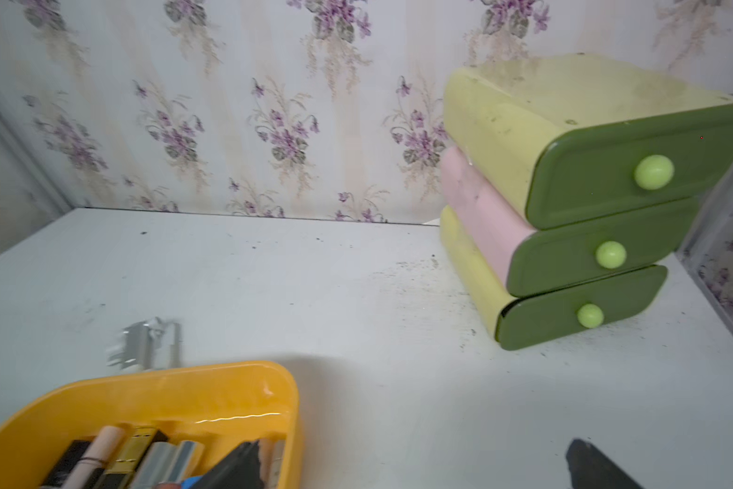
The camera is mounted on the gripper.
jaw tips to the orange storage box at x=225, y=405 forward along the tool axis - 163 millimeters
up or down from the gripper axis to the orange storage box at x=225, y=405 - down
